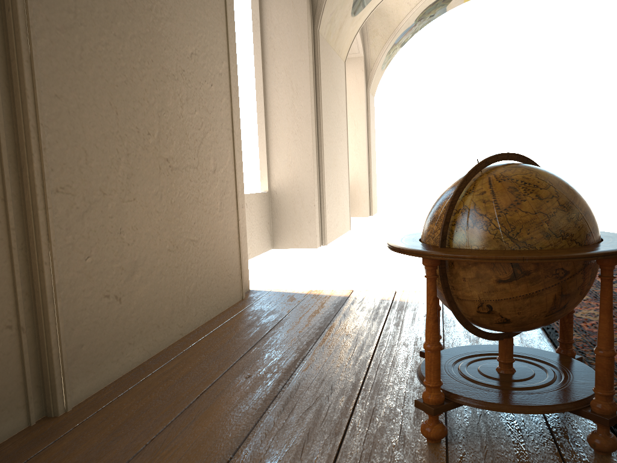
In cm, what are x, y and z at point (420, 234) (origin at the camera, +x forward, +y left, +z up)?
(324, -68, 4)

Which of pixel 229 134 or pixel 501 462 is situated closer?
pixel 501 462

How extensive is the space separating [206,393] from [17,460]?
1.12 metres

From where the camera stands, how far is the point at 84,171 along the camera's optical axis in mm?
3462

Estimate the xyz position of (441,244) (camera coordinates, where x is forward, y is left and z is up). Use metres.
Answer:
(2.63, -0.66, -0.01)

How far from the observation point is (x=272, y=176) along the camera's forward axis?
10436 millimetres

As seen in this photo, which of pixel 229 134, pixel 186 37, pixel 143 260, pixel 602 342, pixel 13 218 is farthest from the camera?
pixel 229 134

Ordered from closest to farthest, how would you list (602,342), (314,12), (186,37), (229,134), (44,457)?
(602,342) < (44,457) < (186,37) < (229,134) < (314,12)

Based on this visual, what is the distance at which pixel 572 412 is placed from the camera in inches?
102

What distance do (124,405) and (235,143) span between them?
3487mm

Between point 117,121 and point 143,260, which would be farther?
point 143,260

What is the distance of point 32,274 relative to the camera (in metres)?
3.10

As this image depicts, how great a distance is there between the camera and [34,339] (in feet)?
10.3

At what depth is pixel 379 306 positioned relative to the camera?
18.2ft

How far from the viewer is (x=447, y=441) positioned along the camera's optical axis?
271 cm

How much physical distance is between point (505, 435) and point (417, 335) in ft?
5.91

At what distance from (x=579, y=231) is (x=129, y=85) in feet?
10.5

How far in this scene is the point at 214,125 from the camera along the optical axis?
216 inches

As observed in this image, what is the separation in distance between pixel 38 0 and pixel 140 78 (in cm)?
108

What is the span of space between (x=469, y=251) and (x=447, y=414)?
1064 mm

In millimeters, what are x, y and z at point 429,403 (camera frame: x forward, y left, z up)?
(2661, -605, -801)

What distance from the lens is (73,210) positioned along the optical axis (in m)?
3.36

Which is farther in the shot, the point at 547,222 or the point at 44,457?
the point at 44,457
